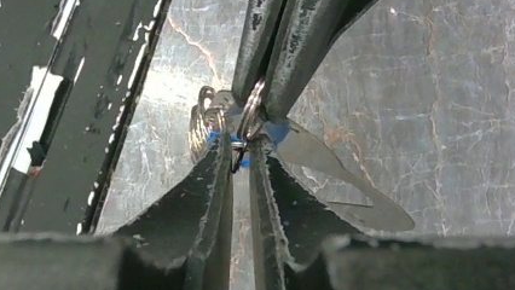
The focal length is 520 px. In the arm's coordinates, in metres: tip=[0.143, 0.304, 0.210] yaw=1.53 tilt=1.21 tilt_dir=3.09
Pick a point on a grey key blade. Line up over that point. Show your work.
Grey key blade: at (397, 219)
Where the gripper would land: (240, 143)
Offset right in the picture ≈ 0.107 m
Offset up in the picture ≈ -0.008 m
Picture right, in the arm's axes = (cos(yaw), sin(yaw)) = (cos(1.53), sin(1.53)) = (0.041, 0.999)
Picture up, in the arm's axes = (-sin(yaw), cos(yaw)) = (-0.999, 0.041)
Move = offset right * picture right + offset up * picture up = 0.107 * (0.041, 0.999) + (-0.008) * (-0.999, 0.041) = (0.012, 0.107) m
Target = tip + move = (0.143, 0.304) + (0.012, 0.107) = (0.155, 0.411) m
Length of the move = sqrt(0.012^2 + 0.107^2) = 0.108 m
Lined up already (within 0.02 m)? 0.108 >= 0.02, so no
